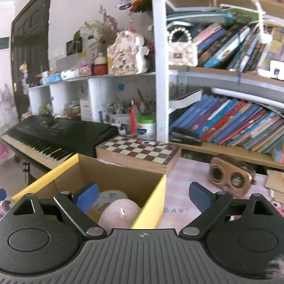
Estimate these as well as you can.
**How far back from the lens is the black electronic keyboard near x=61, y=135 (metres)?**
Its depth is about 0.712 m.

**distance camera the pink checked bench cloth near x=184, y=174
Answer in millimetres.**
I'd estimate 496 mm.

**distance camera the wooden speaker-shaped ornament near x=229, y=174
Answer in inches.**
It's about 15.0 in away.

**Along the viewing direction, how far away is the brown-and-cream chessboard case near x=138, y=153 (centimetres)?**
54.4 cm from the camera.

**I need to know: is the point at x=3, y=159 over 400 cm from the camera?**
no

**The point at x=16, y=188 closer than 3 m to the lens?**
yes

